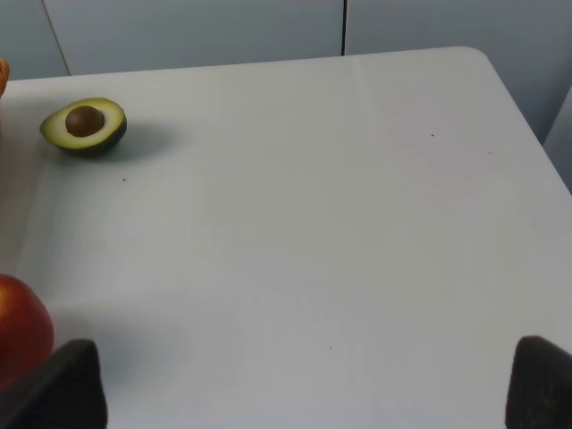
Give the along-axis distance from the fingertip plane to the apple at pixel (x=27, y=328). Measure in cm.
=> 21.2
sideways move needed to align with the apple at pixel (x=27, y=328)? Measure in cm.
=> left: 16.8
